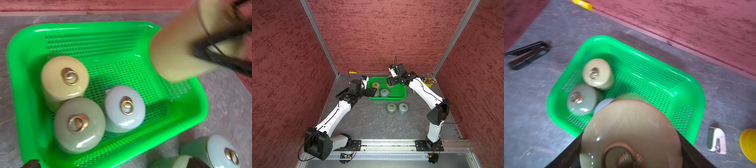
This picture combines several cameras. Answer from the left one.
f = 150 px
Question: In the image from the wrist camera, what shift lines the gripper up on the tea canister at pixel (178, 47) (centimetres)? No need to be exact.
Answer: 8 cm right, then 4 cm up.

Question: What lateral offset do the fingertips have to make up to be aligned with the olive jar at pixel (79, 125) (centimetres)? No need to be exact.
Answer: 5 cm left.

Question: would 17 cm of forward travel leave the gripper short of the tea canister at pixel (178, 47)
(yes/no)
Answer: No.

